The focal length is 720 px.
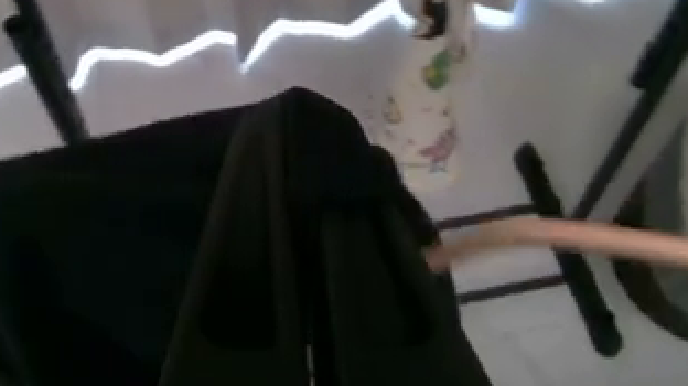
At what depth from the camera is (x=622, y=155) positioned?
3.599 ft

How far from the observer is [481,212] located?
1367 mm

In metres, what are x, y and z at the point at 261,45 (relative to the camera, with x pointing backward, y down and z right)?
(-1.495, -0.312, -0.176)

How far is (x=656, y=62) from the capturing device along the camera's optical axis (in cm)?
93.9

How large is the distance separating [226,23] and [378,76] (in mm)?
332

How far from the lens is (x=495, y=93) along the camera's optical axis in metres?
1.494

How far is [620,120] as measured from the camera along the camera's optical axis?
58.65 inches

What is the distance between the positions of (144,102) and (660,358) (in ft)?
3.339

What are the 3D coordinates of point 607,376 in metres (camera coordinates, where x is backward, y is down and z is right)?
(-1.241, 0.288, 0.410)

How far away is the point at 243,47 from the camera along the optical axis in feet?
4.842

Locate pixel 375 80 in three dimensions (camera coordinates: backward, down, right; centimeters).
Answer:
(-147.4, -22.9, 6.0)

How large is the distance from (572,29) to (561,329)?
65.6 cm

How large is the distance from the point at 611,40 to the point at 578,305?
60.0 centimetres

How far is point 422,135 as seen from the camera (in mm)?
664

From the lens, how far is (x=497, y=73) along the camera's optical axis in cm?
151.6

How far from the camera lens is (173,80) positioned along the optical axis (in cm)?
144.2
